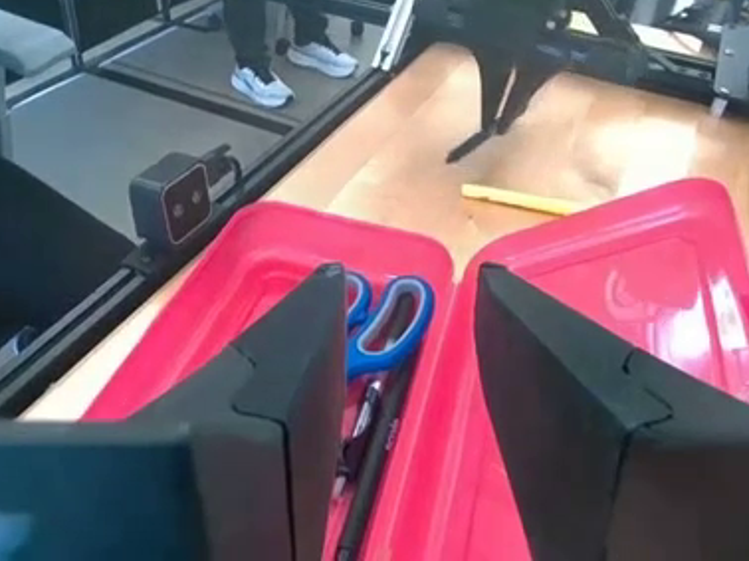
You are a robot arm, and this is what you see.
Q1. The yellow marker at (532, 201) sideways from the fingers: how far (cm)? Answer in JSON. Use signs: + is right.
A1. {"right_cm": 12.8}

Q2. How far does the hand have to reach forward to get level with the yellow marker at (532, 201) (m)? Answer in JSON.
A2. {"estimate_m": 0.356}

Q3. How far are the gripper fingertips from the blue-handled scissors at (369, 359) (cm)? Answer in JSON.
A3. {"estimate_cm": 22.8}

